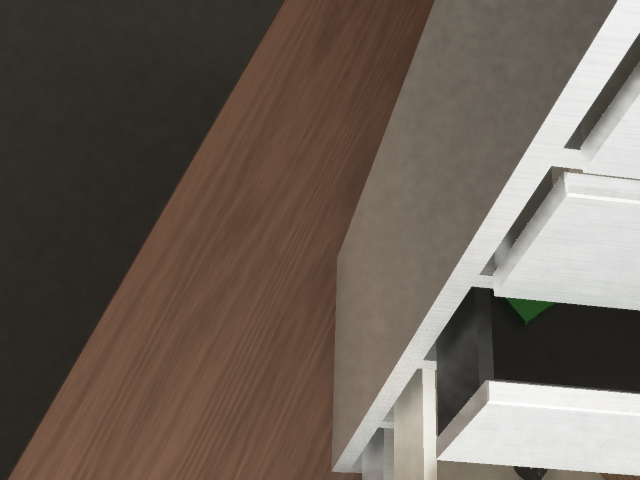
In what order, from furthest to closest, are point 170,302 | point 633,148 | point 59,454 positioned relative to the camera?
point 170,302, point 59,454, point 633,148

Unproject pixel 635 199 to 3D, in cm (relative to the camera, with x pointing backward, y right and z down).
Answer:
(-43.4, 13.1, -1.7)

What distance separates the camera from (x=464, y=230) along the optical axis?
0.51 meters

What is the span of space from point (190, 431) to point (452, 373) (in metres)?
0.32

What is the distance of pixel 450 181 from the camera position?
0.54 metres

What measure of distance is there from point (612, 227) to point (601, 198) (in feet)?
0.08

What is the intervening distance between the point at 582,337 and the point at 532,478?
0.12m

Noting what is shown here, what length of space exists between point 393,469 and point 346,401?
0.243 ft

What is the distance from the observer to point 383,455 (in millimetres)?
754

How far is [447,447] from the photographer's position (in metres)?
0.57

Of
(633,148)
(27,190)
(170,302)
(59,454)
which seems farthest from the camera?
(27,190)

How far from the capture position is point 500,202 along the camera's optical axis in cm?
45.9

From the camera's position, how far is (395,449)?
28.17 inches

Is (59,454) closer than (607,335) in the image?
No

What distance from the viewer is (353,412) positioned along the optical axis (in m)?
0.77

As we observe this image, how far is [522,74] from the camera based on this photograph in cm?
43.8

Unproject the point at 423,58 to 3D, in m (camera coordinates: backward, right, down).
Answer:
(-0.645, 0.064, -0.112)

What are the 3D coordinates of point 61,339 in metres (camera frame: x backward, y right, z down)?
(-1.677, -0.415, 0.160)

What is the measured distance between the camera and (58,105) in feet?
6.17

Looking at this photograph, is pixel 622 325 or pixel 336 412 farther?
pixel 336 412

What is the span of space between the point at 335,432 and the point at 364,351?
122 millimetres

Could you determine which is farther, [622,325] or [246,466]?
[246,466]

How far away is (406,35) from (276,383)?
402 millimetres
